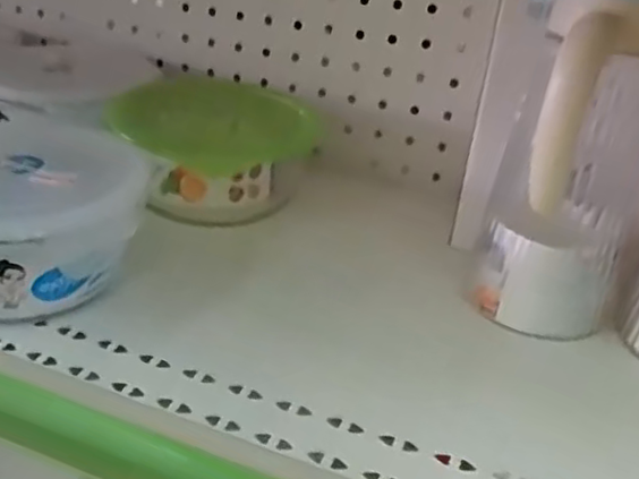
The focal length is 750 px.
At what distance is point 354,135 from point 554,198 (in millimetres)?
244

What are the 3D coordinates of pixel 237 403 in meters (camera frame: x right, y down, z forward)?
(-0.039, 0.077, 0.349)

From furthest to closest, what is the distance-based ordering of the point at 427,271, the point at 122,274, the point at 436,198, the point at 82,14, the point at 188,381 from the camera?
the point at 82,14 → the point at 436,198 → the point at 427,271 → the point at 122,274 → the point at 188,381

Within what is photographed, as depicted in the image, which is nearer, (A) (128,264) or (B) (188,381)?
(B) (188,381)

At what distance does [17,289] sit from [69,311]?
0.106ft

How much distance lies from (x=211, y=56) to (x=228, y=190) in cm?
16.1

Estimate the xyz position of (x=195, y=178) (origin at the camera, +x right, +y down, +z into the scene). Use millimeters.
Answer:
(-84, -41, 500)

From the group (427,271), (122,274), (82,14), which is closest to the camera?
(122,274)

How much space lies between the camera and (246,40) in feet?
1.98

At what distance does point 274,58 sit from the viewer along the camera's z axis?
0.61 metres

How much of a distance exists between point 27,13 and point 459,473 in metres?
0.56

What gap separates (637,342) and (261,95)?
0.34 metres

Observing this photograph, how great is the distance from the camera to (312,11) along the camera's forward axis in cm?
58.0

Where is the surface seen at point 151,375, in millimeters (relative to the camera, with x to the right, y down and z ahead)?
(-82, 66, 359)

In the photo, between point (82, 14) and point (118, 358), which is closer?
point (118, 358)

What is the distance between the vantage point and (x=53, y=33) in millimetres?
676

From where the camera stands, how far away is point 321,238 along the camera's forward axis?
49.4cm

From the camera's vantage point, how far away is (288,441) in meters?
0.33

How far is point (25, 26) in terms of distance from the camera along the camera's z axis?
66.8cm

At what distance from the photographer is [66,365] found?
361mm

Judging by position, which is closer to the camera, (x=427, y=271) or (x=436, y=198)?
(x=427, y=271)

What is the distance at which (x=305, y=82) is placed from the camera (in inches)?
23.72

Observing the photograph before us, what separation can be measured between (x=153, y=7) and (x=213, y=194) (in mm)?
214
